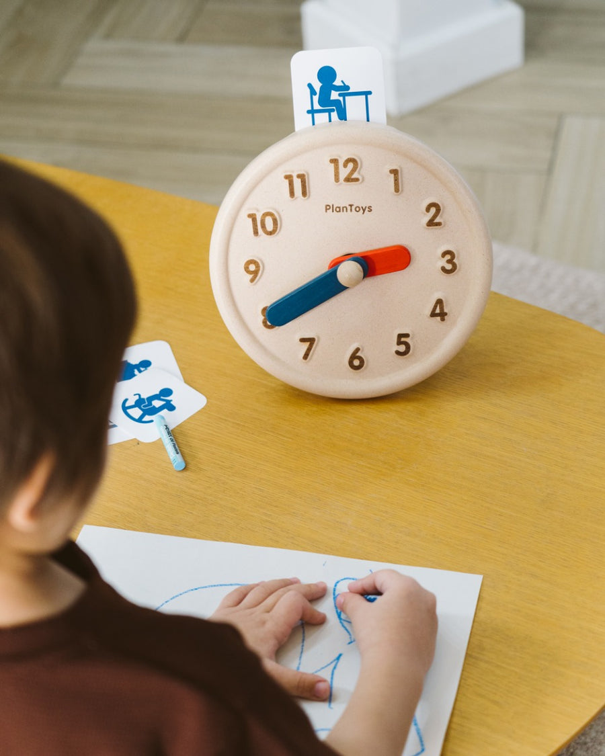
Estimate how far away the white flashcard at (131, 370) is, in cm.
99.4
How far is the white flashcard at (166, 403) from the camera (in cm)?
94.1
